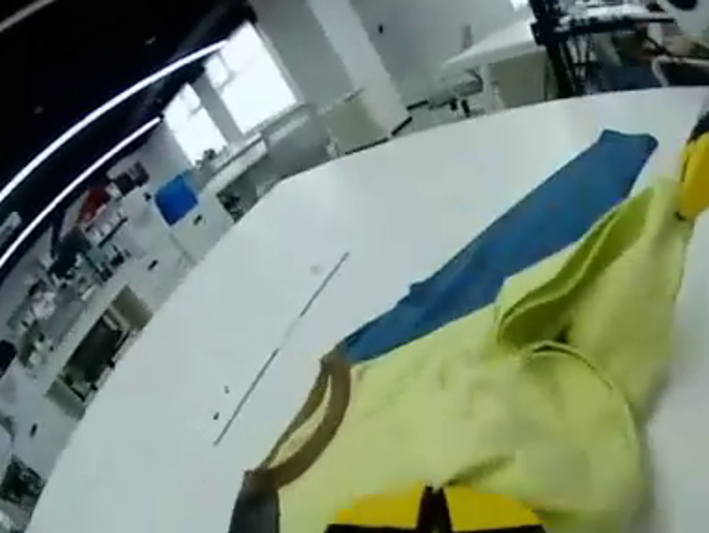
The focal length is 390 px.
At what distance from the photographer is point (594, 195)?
343 millimetres

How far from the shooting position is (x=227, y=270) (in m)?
0.786

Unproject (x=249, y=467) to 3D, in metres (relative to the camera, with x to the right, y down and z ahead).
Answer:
(-0.101, 0.172, 0.308)

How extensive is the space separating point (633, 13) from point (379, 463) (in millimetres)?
858

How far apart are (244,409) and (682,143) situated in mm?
596

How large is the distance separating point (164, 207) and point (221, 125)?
441.3 cm

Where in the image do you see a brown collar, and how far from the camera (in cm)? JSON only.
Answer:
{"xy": [307, 424], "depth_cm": 30.1}

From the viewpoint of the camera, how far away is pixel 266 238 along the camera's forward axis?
2.618 feet

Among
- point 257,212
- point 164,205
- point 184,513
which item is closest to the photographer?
point 184,513

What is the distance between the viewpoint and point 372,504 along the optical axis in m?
0.091

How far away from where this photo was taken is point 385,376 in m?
0.299

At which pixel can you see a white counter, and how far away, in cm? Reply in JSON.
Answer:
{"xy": [192, 442], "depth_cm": 38.5}

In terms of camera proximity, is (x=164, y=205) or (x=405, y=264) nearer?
(x=405, y=264)

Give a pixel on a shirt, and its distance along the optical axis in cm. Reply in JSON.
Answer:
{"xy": [515, 246], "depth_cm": 34.6}

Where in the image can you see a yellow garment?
[533,396]

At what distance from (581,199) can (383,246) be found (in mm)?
244

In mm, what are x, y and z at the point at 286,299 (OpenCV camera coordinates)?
(-91, 42, 516)

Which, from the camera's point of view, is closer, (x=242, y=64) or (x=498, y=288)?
(x=498, y=288)

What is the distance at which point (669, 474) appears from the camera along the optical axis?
5.10 inches

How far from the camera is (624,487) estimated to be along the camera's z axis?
0.411 feet

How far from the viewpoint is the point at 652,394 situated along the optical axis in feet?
0.555
